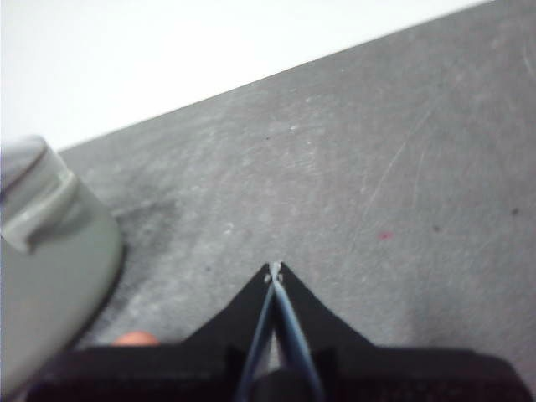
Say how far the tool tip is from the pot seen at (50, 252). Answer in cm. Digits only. 23.8
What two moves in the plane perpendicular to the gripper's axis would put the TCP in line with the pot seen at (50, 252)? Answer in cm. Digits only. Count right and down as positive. (-17.4, 7.3)
